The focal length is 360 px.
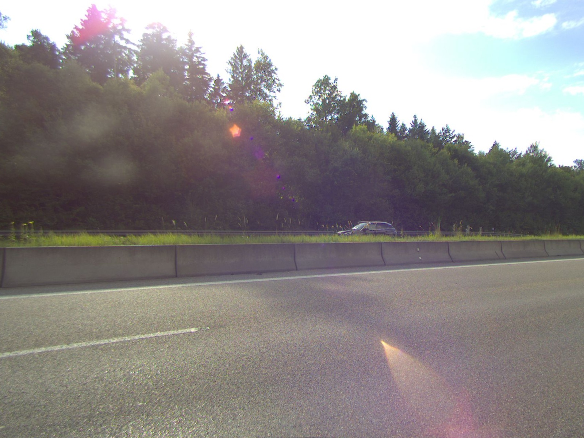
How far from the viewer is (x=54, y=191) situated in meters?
30.5

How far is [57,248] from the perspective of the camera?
8505 millimetres

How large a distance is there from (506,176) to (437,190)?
519 inches

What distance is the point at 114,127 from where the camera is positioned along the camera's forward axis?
27.9 meters

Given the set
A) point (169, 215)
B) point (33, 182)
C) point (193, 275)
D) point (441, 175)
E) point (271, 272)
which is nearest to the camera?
point (193, 275)

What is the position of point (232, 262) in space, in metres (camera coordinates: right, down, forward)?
(-1.67, 1.19, 10.21)

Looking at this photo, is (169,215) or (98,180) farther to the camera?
(169,215)

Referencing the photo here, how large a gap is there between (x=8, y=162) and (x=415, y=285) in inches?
1226

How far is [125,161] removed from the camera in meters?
28.2

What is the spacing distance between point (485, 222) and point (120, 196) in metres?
46.7

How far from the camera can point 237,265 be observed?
33.6 feet

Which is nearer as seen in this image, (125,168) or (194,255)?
(194,255)

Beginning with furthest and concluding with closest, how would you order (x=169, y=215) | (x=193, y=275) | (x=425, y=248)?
(x=169, y=215), (x=425, y=248), (x=193, y=275)

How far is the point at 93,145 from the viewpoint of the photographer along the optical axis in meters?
27.5

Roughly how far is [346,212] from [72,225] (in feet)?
80.5

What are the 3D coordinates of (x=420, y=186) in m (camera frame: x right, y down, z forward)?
(14.78, -3.56, 40.53)

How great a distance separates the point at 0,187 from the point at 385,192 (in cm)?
3419

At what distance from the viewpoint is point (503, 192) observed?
49621 mm

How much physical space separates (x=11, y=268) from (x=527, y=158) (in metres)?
68.8

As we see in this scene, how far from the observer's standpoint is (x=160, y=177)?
96.7 ft

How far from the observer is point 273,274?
973 cm

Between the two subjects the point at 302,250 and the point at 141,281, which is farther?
the point at 302,250

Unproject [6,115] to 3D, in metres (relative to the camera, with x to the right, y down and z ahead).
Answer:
(-20.01, -6.93, 26.26)
